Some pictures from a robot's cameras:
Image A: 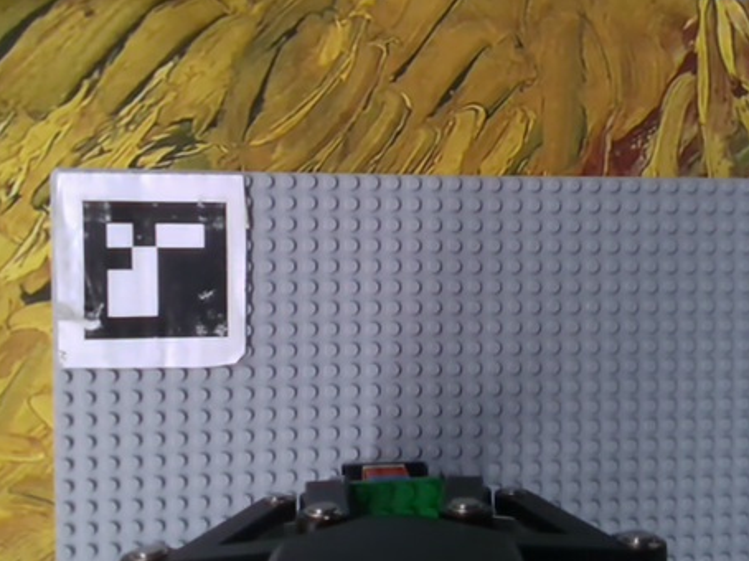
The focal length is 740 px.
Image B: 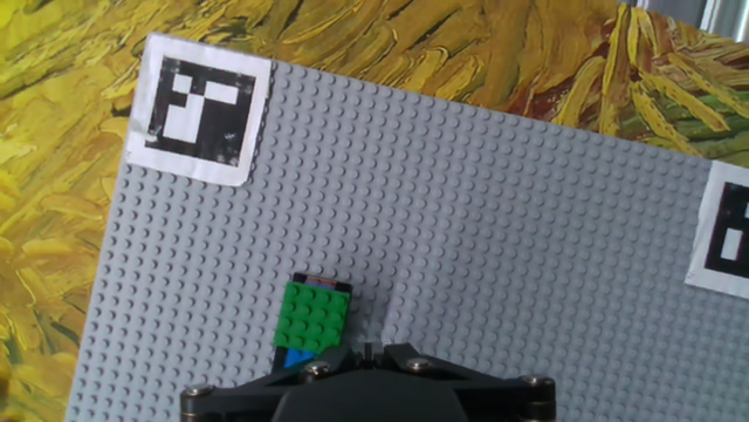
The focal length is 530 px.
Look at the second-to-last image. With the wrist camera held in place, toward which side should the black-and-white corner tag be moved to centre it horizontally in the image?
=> right
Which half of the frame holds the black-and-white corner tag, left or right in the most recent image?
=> left
